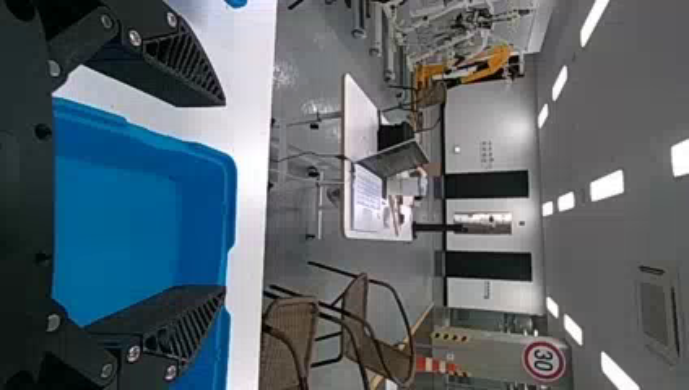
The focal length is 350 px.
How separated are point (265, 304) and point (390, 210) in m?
0.873

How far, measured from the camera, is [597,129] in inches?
188.78

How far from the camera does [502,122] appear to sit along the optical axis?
7.912 meters

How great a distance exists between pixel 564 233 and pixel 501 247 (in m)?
1.837

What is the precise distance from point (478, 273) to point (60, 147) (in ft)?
28.547

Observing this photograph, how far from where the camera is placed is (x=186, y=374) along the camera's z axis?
43.7cm

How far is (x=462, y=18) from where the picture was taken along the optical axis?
416.8 cm

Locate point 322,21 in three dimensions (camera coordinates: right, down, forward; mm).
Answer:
(-214, -1367, 2793)

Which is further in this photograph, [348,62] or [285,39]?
[348,62]

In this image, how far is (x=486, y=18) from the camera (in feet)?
13.174

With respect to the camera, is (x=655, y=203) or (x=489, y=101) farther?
(x=489, y=101)

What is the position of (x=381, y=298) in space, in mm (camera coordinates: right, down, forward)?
(373, 1235, 4160)

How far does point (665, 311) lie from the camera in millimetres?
3152

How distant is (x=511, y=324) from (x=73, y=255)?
8997 mm

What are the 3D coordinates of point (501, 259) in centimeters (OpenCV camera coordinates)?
(345.6, 149.5, 799.9)

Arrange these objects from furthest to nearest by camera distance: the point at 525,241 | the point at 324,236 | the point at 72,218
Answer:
the point at 525,241 → the point at 324,236 → the point at 72,218

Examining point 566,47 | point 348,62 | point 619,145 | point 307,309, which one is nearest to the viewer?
point 307,309

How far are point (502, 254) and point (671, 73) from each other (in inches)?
216.27

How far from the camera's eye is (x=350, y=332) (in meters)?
1.528

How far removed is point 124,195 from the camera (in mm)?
395

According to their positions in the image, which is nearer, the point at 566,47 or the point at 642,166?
the point at 642,166

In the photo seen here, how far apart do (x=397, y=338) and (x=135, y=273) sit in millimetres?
4945

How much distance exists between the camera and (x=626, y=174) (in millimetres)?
3953
